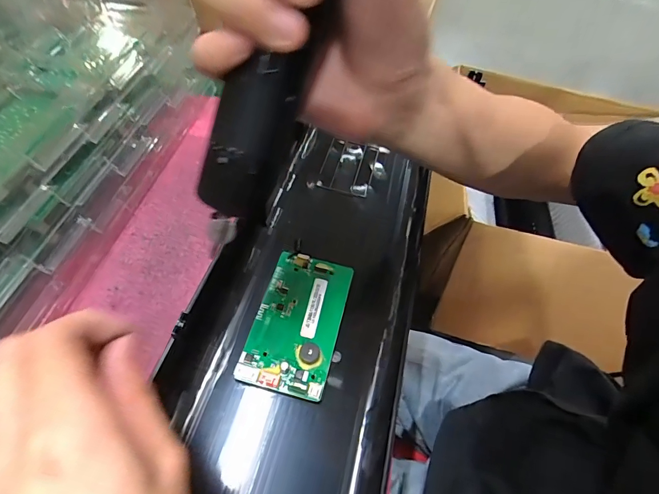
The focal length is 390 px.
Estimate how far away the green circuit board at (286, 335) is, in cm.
28.6
